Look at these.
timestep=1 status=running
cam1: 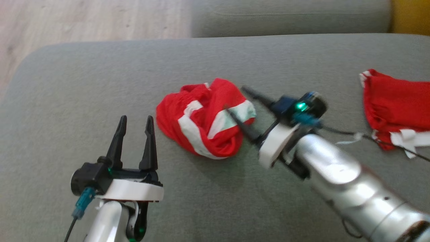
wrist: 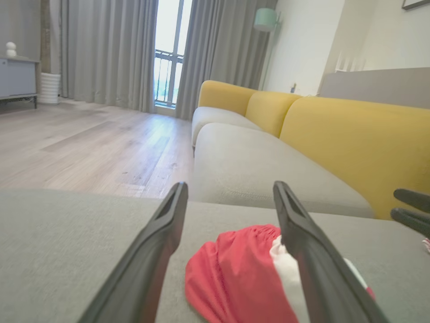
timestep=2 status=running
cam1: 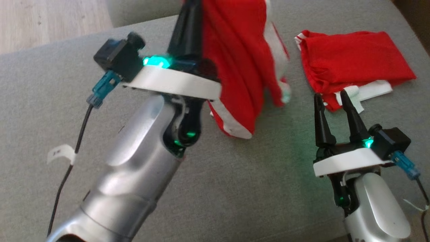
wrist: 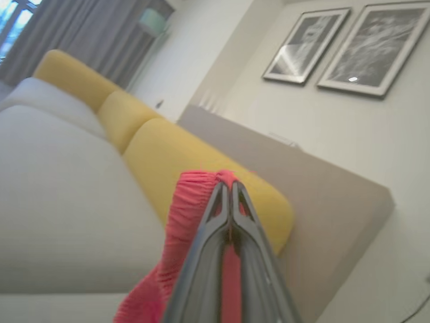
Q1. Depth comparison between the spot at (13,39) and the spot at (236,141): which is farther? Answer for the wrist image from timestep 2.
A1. the spot at (13,39)

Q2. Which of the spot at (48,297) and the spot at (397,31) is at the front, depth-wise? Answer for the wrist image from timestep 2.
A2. the spot at (48,297)

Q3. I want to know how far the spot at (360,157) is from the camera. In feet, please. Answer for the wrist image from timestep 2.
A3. 3.4 ft

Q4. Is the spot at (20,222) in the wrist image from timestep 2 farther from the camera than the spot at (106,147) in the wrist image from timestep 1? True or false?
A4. false

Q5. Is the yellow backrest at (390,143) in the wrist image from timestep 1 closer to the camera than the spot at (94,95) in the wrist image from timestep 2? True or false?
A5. true

